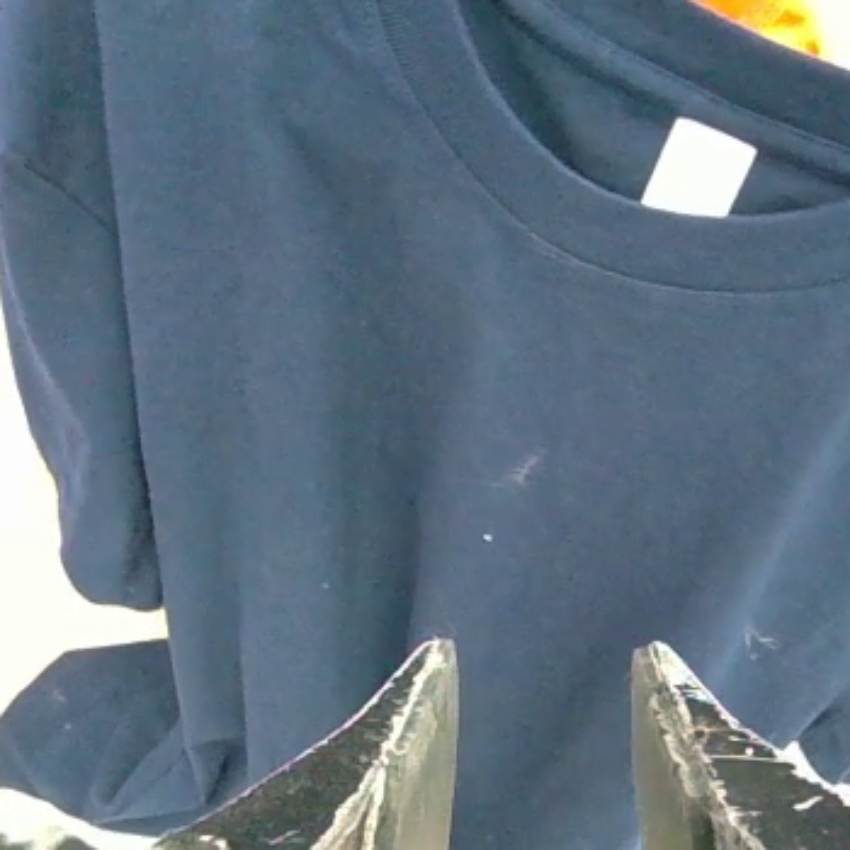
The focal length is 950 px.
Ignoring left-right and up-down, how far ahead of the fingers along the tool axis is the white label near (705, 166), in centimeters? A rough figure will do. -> 18 cm
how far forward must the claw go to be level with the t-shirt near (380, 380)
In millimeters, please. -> 174 mm
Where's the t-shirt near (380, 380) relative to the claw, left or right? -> left
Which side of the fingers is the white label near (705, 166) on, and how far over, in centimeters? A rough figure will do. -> right by 4 cm
